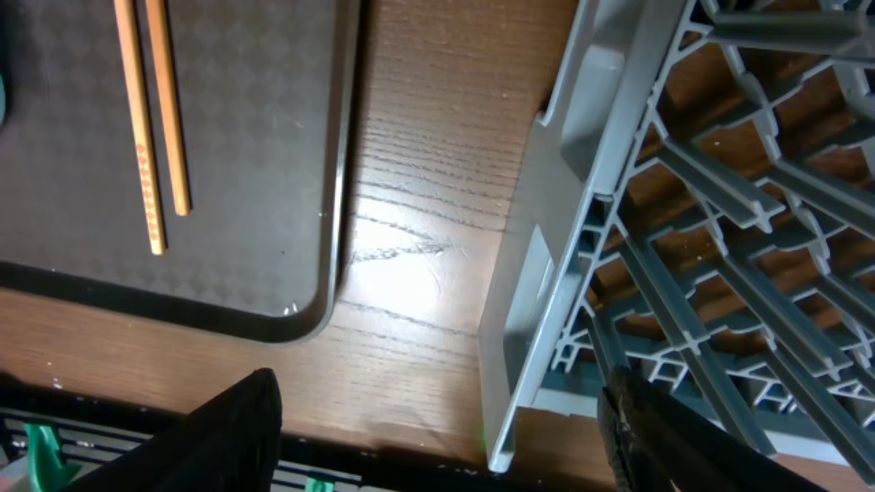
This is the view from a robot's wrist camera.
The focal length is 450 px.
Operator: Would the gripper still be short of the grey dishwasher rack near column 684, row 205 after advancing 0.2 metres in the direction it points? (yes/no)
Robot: No.
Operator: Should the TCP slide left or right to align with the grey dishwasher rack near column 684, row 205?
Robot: Right.
